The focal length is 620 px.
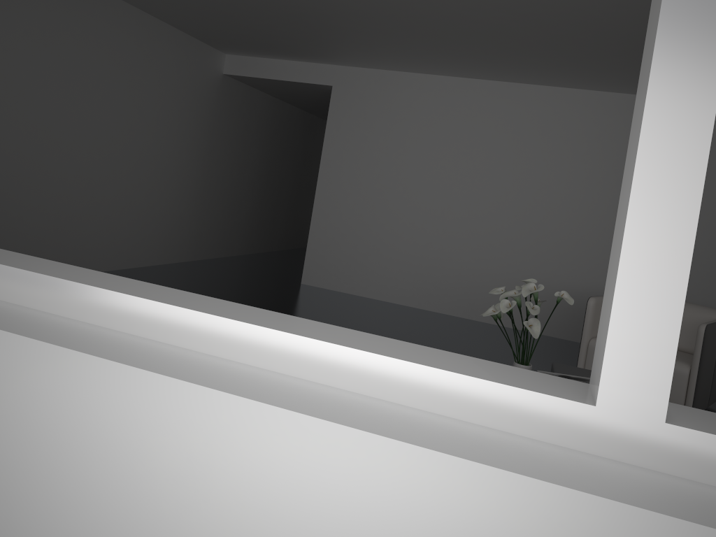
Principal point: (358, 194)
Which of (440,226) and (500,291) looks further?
(440,226)

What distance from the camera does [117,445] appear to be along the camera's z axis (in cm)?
134

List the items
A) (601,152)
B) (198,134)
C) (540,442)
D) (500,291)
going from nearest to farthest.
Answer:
(540,442) < (500,291) < (601,152) < (198,134)

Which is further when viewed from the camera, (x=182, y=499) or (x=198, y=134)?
(x=198, y=134)

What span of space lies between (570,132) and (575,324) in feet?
6.30

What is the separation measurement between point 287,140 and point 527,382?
28.7ft

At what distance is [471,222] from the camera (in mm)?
6444

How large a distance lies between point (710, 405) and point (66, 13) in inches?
223

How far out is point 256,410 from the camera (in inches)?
49.1

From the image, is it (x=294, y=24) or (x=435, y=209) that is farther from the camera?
(x=435, y=209)

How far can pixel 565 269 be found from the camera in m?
6.16

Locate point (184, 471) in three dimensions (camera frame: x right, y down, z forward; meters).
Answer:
(-0.36, 0.58, 1.29)

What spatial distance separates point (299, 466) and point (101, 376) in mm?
491

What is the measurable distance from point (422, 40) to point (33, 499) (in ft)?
14.9

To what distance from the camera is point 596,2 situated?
373 centimetres

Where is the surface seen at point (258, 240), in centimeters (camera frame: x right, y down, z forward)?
(-145, 66, 898)

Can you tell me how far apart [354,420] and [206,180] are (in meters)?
6.87

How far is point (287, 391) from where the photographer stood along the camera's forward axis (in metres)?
0.82

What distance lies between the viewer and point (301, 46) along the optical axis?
20.6 ft

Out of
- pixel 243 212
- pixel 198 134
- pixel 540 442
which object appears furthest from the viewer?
pixel 243 212

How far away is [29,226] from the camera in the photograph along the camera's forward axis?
4928 millimetres

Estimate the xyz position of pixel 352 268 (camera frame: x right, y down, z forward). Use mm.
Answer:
(-58, 812, 6795)

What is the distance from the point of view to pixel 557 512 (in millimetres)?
1077
